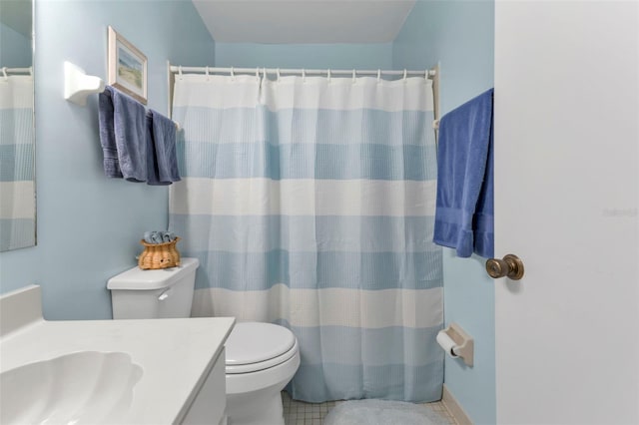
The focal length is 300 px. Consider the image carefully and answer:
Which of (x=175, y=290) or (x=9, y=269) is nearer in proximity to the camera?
(x=9, y=269)

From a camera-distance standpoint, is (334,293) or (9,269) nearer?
(9,269)

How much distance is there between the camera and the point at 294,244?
5.38 feet

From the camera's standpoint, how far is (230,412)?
122cm

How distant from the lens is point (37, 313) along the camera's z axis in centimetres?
80

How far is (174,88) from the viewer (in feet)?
5.39

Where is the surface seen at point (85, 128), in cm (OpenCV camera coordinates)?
(-78, -28, 100)

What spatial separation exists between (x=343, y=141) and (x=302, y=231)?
0.55m

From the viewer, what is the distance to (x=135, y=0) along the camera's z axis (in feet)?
4.21

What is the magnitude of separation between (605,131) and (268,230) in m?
1.38

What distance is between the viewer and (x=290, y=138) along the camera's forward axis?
164cm

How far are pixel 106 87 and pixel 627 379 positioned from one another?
1.49 metres

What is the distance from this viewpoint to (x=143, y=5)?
4.42 feet

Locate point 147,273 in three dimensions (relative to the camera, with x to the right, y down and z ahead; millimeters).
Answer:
(-679, 242, 1192)

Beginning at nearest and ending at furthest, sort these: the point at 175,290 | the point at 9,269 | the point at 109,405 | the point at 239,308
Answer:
1. the point at 109,405
2. the point at 9,269
3. the point at 175,290
4. the point at 239,308

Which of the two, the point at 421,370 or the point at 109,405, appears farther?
the point at 421,370

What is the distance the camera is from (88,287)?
102 centimetres

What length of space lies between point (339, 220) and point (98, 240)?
1.07 metres

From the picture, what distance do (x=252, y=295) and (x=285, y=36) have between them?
1936 mm

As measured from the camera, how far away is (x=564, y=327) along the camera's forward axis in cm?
58

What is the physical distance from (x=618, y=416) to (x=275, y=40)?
8.77 feet

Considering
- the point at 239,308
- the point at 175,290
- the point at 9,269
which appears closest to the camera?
the point at 9,269

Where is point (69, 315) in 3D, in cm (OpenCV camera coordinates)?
(-78, 32, 94)
